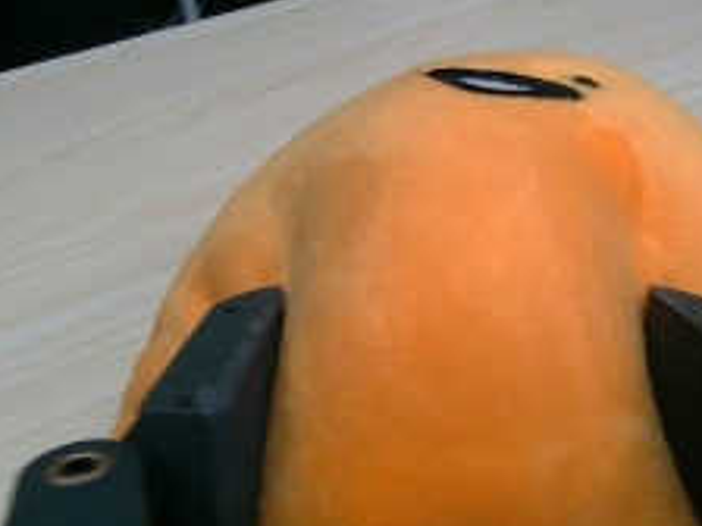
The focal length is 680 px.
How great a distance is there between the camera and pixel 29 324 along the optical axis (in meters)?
0.237

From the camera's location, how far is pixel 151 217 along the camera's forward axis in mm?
277

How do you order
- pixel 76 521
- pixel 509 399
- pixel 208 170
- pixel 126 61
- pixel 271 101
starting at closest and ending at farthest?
pixel 76 521
pixel 509 399
pixel 208 170
pixel 271 101
pixel 126 61

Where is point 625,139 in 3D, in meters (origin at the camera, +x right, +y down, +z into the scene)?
(0.041, -0.019, 0.100)

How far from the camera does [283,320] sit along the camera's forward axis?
0.301ft

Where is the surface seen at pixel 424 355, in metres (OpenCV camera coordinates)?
(0.009, 0.011, 0.080)

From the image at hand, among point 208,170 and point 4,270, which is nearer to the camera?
point 4,270

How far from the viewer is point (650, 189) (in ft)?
0.323

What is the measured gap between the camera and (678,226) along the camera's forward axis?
0.098 meters

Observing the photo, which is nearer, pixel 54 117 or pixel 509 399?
pixel 509 399

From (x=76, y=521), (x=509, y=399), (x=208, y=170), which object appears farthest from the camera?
(x=208, y=170)

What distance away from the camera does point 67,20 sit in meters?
1.621

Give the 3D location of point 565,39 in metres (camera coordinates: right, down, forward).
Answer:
(0.114, -0.119, 0.357)

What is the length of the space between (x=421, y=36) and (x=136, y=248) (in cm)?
20.6

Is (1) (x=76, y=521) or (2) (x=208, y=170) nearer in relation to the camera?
(1) (x=76, y=521)

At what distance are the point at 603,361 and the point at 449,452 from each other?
0.023 m

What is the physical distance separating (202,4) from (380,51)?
1.924 metres

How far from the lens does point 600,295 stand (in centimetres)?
8.7

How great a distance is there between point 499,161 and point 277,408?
4.3cm

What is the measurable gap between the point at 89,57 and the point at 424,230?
0.375m

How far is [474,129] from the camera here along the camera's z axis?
94 millimetres

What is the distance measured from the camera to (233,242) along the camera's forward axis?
10.8cm

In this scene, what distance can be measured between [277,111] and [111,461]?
0.282 metres
